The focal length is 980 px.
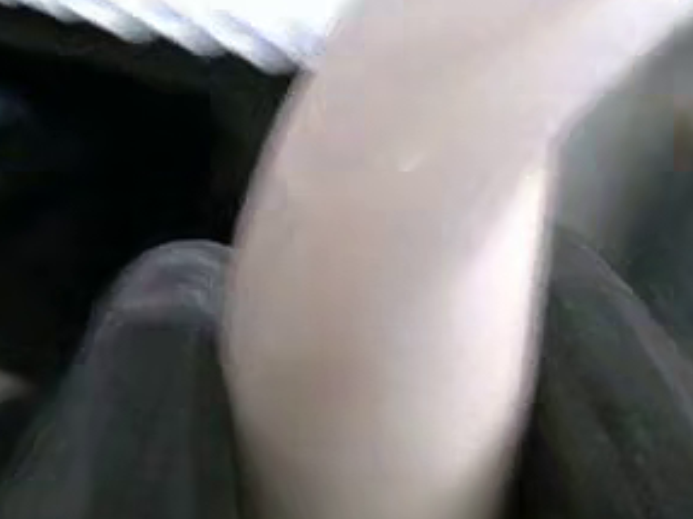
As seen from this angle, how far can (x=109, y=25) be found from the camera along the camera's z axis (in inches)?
28.79

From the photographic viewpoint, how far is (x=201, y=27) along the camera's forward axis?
0.708 metres

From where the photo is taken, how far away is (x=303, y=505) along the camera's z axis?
0.067 metres

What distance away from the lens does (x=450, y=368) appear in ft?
0.205

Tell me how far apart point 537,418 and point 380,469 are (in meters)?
0.011

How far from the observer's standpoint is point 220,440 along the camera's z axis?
0.213 feet

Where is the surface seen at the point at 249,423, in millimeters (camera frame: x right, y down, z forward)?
(-7, 11, 66)

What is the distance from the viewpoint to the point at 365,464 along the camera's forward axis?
65mm

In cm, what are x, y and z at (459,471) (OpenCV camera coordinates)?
(0.7, 1.4, 6.7)

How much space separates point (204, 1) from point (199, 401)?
67.1 centimetres

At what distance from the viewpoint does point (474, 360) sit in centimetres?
6.3

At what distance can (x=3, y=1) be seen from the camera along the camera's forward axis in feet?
2.515

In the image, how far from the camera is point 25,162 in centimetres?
93.4

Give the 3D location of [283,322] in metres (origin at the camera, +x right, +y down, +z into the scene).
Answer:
(-0.004, 0.004, 0.062)
